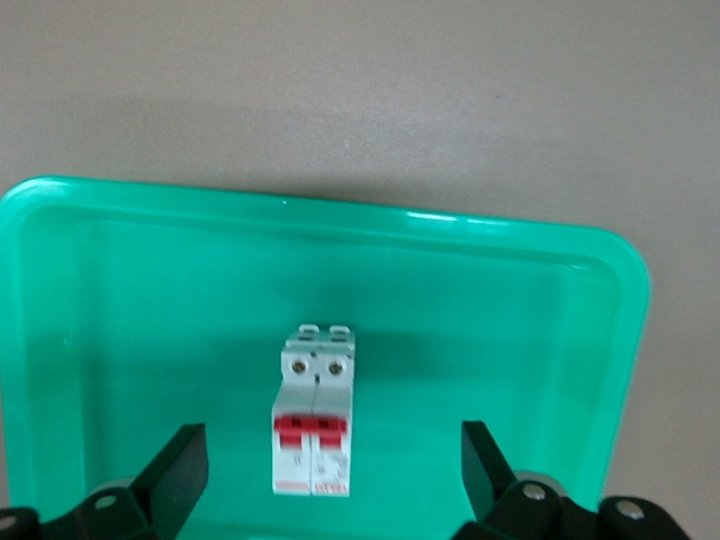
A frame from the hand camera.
**Question:** What's the breaker at (313, 402)'s width?
**Answer:** Somewhere near 3.5 cm.

**Question:** Of the breaker at (313, 402) and the green tray at (153, 300), which one is farther from the camera?
**Answer:** Probably the green tray.

**Question:** What's the overall length of the breaker at (313, 402)?
**Answer:** My estimate is 8.6 cm.

